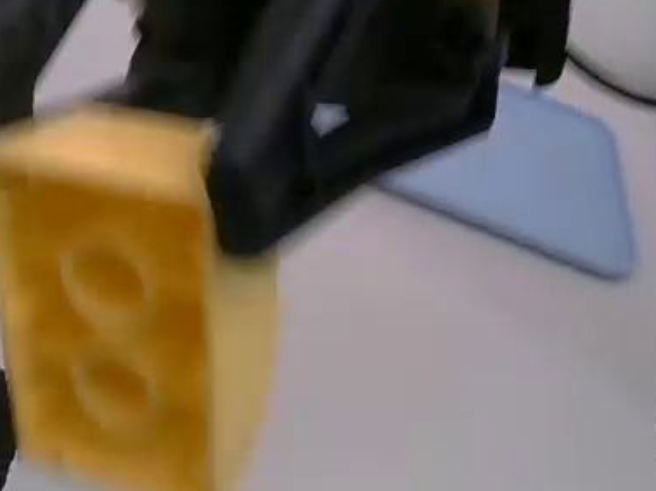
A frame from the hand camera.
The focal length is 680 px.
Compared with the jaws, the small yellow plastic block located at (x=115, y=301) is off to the left.
